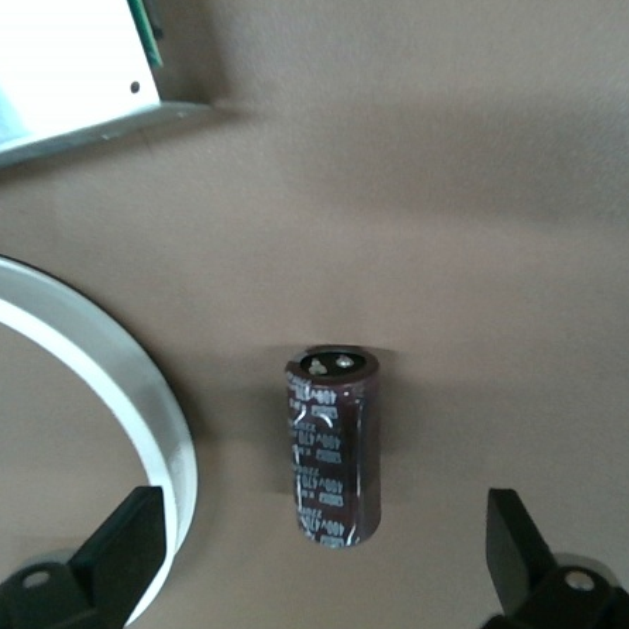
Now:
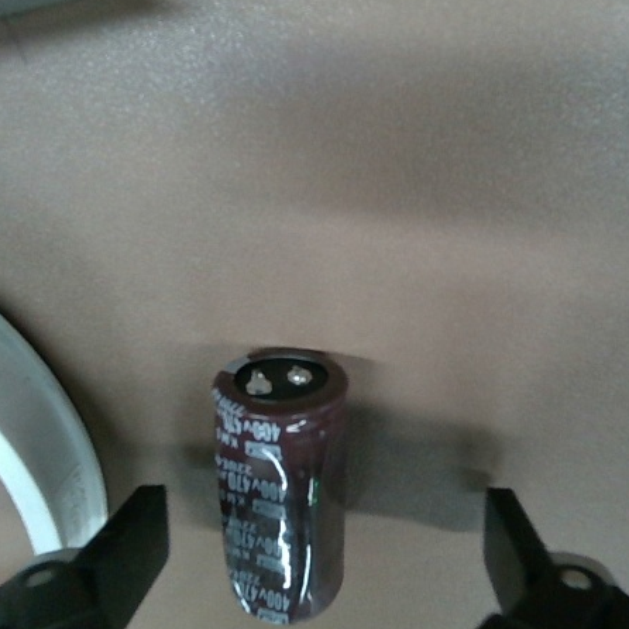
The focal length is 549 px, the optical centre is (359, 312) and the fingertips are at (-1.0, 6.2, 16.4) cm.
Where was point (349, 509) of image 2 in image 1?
[386, 460]
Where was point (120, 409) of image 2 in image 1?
[210, 398]
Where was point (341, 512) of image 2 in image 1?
[379, 462]
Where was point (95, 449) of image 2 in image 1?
[188, 431]
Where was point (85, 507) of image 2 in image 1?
[183, 474]
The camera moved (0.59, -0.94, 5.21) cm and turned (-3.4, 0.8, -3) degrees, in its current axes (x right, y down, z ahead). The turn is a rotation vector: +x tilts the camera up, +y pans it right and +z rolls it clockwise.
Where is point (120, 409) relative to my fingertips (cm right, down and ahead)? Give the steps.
In image 1: (210, 398)
Lens distortion: small
With the camera's turn undone = (210, 398) rotated by (3.4, -0.8, 3) degrees = (199, 357)
Shift in x = 199 - 120 = 79 px
Pixels from centre = 199 - 359 = -160 px
Depth = (focal length * move right - pixels from centre * move ahead) / shift = (549 * 0.59 - (-160) * 5.21) / 79 = (323.91 - (-833.6)) / 79 = 1157.51 / 79 = 14.7 cm
Right of the camera = (x - centre x) * depth / focal length = (120 - 359) * 14.7 / 549 = -6.4 cm
Down from the camera = (y - centre y) * depth / focal length = (409 - 312) * 14.7 / 549 = 2.6 cm
From the fingertips = (right, down, depth) - fingertips = (-6.4, 2.6, 14.7) - (-1.0, 6.2, 16.4) = (-5.4, -3.6, -1.7) cm
Is that point where the fingertips would close? no
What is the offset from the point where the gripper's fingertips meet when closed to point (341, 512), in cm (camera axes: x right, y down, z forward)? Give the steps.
In image 1: (379, 462)
Lens distortion: small
With the camera's turn undone = (379, 462) rotated by (3.4, -0.8, 3) degrees = (364, 428)
Shift in y = 428 - 512 = -84 px
Pixels from centre = 428 - 312 = 116 px
Depth = (focal length * move down - pixels from centre * move ahead) / shift = (549 * (-0.94) - 116 * 5.21) / (-84) = (-516.06 - 604.36) / (-84) = -1120.42 / (-84) = 13.3 cm
Right of the camera = (x - centre x) * depth / focal length = (341 - 359) * 13.3 / 549 = -0.4 cm
Down from the camera = (y - centre y) * depth / focal length = (512 - 312) * 13.3 / 549 = 4.8 cm
From the fingertips = (right, down, depth) - fingertips = (-0.4, 4.8, 13.3) - (-1.0, 6.2, 16.4) = (0.6, -1.4, -3.1) cm
Is that point where the fingertips would close? maybe
